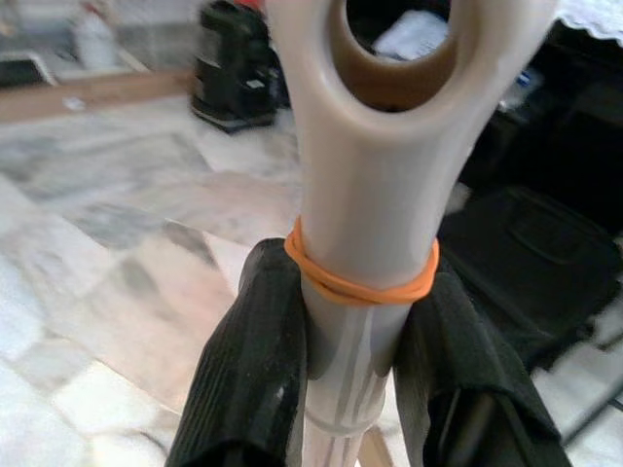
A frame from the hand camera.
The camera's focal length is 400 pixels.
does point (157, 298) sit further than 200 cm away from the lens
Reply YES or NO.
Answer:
NO.
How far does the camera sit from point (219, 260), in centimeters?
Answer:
106.0 cm.
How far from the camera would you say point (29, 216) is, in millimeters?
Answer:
1063 mm.
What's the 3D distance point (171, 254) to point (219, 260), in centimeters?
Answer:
12.6 cm.
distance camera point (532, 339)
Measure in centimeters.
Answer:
80.3 cm.
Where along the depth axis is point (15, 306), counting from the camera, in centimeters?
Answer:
87.4 cm.
